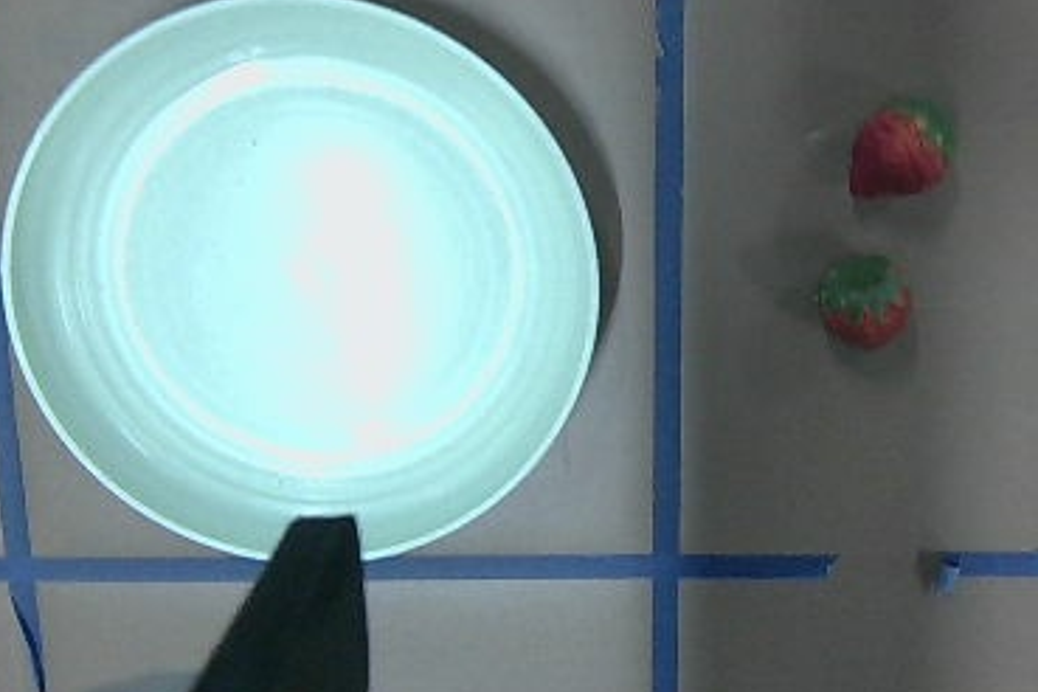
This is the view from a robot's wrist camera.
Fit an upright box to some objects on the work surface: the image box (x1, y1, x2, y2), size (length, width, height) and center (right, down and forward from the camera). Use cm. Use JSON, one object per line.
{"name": "red strawberry", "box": [850, 98, 954, 197], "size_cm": [3.5, 2.9, 2.2], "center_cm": [12.8, -6.7, 42.7]}
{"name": "red strawberry", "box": [816, 256, 911, 349], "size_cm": [3.0, 2.8, 2.7], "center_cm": [11.7, -1.6, 44.2]}

